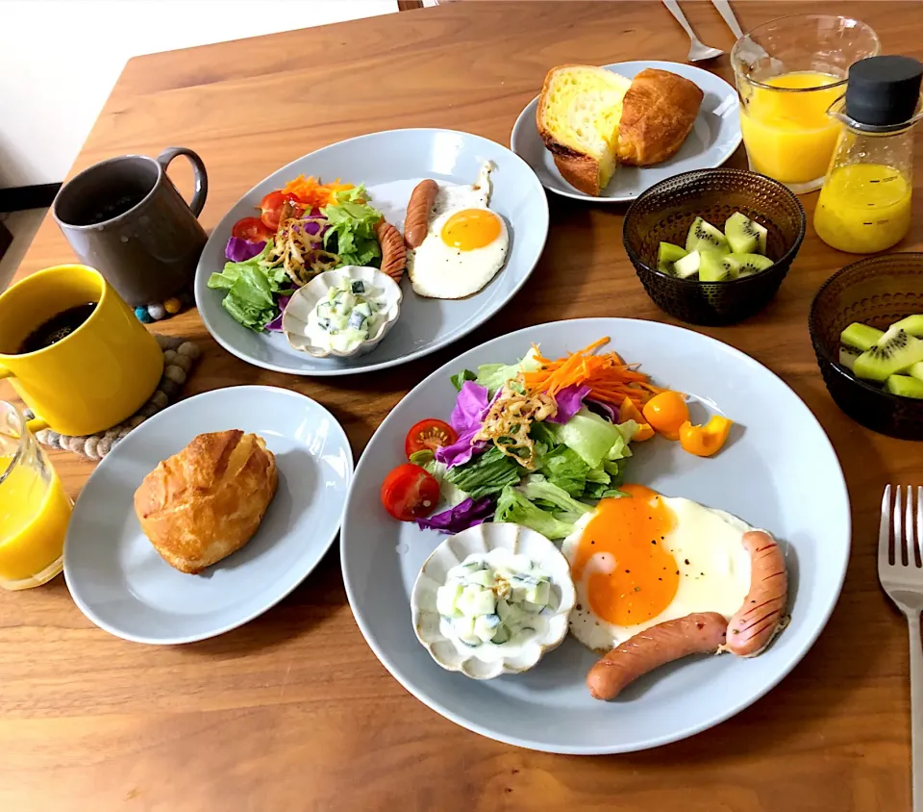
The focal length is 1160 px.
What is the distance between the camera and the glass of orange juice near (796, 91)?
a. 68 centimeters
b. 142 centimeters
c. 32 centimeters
a.
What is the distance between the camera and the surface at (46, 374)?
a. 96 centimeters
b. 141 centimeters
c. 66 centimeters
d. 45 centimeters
c.
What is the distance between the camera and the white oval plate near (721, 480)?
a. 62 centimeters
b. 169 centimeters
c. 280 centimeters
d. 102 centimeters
a.
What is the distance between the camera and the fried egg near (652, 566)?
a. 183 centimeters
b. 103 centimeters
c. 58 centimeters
c.
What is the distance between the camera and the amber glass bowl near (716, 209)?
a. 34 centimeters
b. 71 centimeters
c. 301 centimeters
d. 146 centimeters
b.
